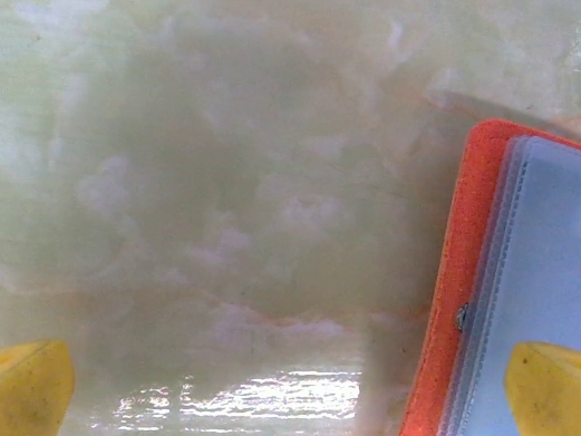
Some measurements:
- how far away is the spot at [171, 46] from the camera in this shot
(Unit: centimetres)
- 10.3 cm.
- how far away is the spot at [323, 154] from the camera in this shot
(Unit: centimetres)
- 11.5 cm.
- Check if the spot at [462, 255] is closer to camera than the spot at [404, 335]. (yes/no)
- Yes.
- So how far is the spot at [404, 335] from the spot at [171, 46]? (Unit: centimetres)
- 9.9 cm.
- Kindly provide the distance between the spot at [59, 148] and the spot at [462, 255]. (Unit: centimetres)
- 9.6 cm.
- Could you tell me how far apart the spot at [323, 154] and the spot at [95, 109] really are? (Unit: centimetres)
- 5.7 cm.
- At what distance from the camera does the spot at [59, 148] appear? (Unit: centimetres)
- 9.8 cm.
